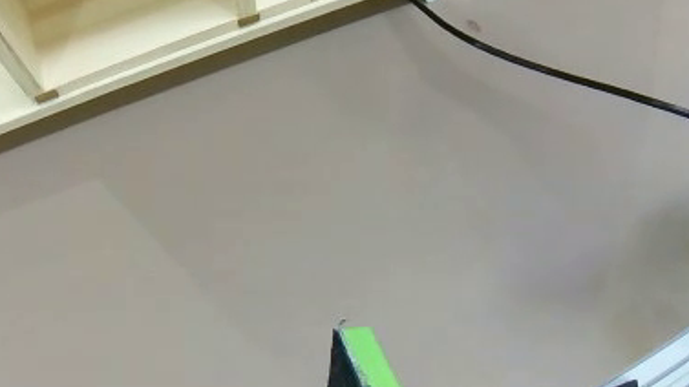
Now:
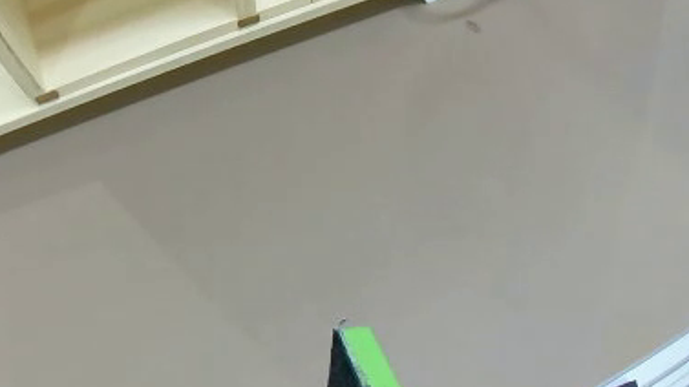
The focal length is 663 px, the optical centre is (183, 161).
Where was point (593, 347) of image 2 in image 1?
[593, 347]
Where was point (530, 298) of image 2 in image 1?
[531, 297]
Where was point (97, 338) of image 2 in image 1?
[97, 338]
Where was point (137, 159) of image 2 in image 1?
[137, 158]
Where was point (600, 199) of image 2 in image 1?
[601, 199]
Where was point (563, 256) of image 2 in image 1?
[564, 255]
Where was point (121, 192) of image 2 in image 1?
[121, 191]
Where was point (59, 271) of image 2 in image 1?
[59, 270]
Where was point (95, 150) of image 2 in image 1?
[95, 149]
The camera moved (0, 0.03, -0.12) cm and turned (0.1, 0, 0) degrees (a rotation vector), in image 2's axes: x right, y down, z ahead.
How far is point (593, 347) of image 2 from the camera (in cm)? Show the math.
In image 1: (593, 347)
Lens distortion: too large to triangulate
Depth ≈ 47.0 cm
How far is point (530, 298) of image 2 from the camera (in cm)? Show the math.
In image 1: (531, 297)
Lens distortion: too large to triangulate
Depth ≈ 49.8 cm
